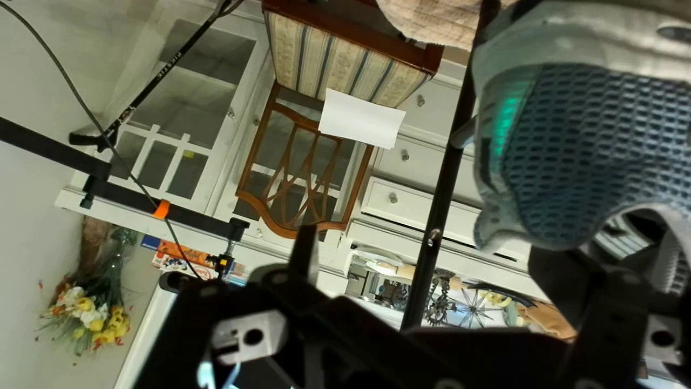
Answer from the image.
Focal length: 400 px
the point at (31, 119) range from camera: 126 cm
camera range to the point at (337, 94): 137 cm
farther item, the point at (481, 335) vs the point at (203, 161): the point at (203, 161)
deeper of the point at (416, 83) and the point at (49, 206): the point at (49, 206)
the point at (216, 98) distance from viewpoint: 170 cm
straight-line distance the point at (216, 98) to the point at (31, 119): 65 cm
